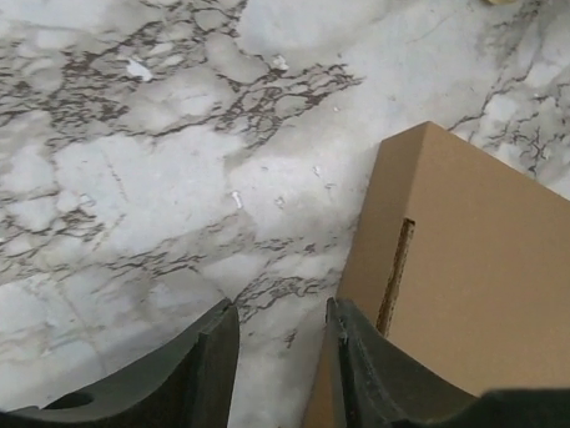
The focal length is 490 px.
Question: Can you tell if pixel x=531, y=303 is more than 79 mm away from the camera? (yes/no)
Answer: Yes

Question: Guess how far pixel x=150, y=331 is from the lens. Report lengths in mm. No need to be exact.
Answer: 167 mm

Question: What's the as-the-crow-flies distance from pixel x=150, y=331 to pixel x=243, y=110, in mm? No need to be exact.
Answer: 89 mm

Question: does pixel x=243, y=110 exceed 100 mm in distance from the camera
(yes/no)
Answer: Yes

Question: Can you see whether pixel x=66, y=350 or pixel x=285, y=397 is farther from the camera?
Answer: Pixel x=285, y=397

